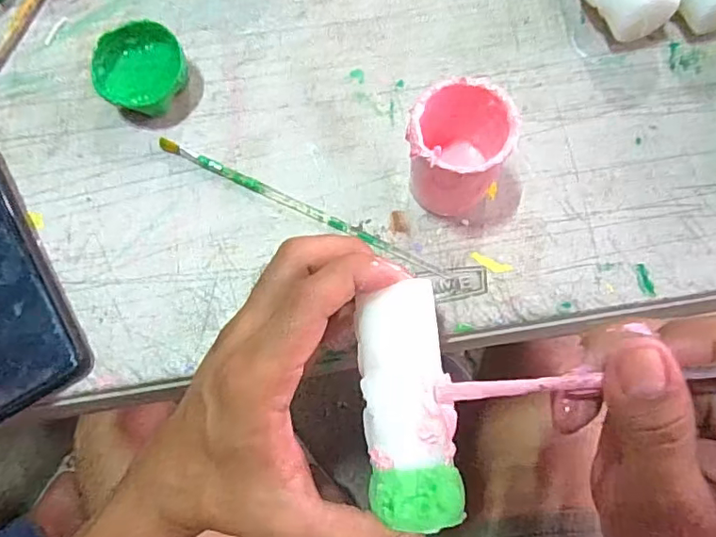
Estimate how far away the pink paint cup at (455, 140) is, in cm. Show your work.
Endpoints: (462, 77), (462, 220)
True span ≈ 7.6 cm
Span in pixels = 220 − 77 = 143 px
Focal length ≈ 530 px
Depth = focal length × true span / span in pixels = 530 × 7.6 / 143 = 28.2 cm
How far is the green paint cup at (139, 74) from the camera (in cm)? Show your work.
Endpoints: (90, 68), (188, 68)
True span ≈ 6.0 cm
Span in pixels = 188 − 90 = 98 px
Depth = focal length × true span / span in pixels = 530 × 6.0 / 98 = 32.4 cm
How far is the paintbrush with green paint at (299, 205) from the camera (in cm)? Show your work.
Endpoints: (158, 142), (443, 273)
True span ≈ 18.3 cm
Span in pixels = √((443 − 158)² + (273 − 142)²) = 314 px
Depth = focal length × true span / span in pixels = 530 × 18.3 / 314 = 30.9 cm
